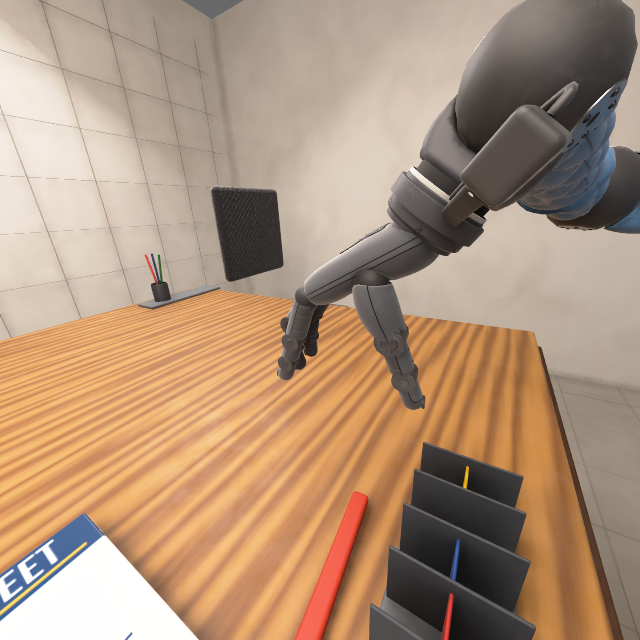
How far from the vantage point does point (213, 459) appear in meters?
0.45

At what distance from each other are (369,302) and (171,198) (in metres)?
2.52

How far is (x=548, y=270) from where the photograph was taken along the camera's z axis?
1.69m

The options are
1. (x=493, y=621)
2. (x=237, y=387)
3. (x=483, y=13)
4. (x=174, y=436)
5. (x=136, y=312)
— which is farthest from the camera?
(x=483, y=13)

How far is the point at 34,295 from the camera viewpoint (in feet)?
5.27

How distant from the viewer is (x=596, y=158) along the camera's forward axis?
0.20 meters

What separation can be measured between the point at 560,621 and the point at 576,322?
199.1cm

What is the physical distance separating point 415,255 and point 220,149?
2924 mm

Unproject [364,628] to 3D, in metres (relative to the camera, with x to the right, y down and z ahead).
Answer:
(0.041, 0.284, 0.256)

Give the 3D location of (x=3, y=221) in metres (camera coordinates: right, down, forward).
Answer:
(-1.667, -0.519, 1.466)

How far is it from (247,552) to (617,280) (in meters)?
2.18

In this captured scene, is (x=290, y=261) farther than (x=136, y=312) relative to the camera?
Yes

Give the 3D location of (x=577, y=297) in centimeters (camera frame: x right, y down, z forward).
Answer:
(153.3, -13.4, 165.7)

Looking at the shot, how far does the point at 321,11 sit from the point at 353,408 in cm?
257.9

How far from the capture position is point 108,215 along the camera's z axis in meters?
1.86

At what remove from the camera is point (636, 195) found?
30.3cm

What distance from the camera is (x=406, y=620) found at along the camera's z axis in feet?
0.83

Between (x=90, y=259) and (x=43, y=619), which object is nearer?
(x=43, y=619)

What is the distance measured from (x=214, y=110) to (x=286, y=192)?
926mm

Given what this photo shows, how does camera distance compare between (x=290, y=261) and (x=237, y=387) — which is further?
(x=290, y=261)

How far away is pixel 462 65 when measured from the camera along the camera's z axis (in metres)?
1.58

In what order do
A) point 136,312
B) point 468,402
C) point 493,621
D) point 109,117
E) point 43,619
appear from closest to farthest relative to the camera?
point 493,621
point 43,619
point 468,402
point 136,312
point 109,117

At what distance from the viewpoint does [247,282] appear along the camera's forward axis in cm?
301.5
